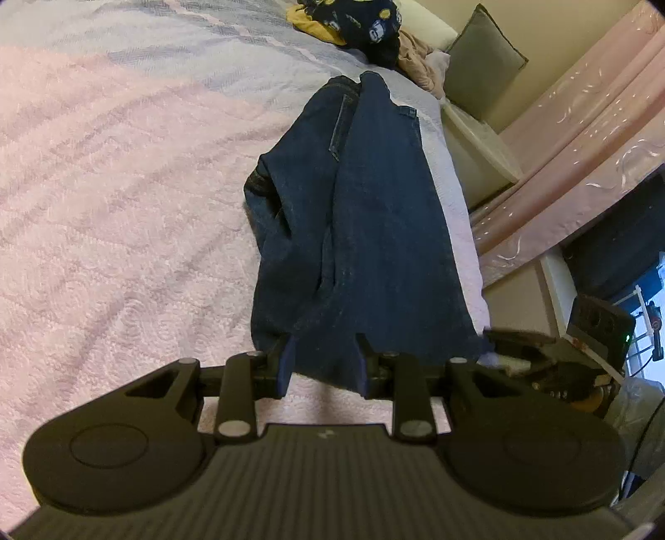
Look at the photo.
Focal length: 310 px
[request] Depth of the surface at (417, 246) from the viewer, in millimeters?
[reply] 311 millimeters
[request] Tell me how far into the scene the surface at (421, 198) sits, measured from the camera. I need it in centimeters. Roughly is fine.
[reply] 36 centimeters
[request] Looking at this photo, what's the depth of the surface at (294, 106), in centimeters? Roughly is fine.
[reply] 39 centimeters
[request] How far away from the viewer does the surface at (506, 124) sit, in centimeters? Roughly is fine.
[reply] 125 centimeters
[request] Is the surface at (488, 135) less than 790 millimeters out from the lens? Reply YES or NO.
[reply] NO
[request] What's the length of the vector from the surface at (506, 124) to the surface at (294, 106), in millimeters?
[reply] 1384 millimeters
